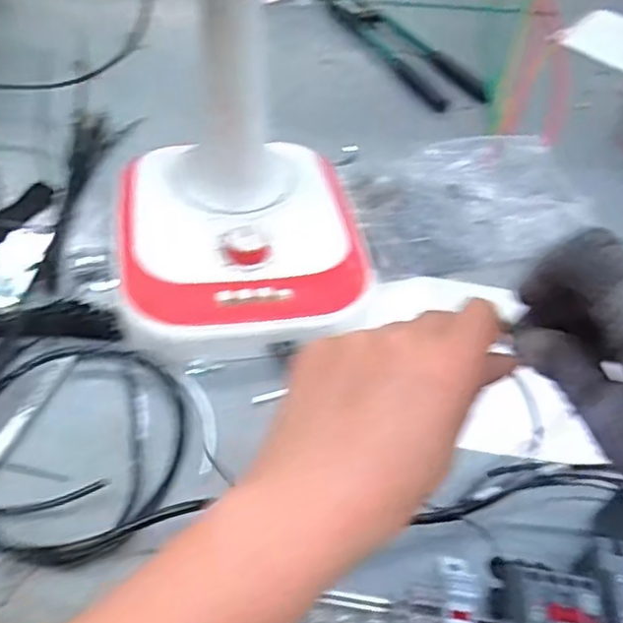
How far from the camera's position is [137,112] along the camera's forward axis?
826 mm

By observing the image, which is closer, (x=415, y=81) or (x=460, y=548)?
(x=460, y=548)

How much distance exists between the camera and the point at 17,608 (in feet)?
1.41

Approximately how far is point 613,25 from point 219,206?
0.98 m

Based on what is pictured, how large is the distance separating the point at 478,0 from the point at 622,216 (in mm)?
523

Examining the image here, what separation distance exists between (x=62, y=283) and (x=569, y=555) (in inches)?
20.03

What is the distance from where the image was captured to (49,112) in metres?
0.74

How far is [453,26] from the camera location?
1.09 m

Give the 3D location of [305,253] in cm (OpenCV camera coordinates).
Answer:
(-0.6, -5.7, 62.6)

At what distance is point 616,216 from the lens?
35.38 inches

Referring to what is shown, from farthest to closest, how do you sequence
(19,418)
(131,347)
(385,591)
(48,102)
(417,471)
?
(48,102) → (131,347) → (19,418) → (385,591) → (417,471)

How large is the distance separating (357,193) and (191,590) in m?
0.57

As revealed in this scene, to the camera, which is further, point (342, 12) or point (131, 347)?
point (342, 12)

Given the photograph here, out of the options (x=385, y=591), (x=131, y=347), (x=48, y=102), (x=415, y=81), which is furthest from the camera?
(x=415, y=81)

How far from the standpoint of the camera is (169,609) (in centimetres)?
22.5

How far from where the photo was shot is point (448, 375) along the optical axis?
255 mm

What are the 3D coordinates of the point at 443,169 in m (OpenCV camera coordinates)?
(0.154, -0.166, 0.751)

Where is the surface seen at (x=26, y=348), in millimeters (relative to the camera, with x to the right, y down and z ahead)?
(-250, 33, 562)

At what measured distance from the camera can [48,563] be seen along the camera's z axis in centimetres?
44.1

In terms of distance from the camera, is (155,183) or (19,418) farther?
(155,183)

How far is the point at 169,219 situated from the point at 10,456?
263 mm

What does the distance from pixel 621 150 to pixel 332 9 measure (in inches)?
20.01

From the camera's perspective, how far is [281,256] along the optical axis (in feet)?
2.03
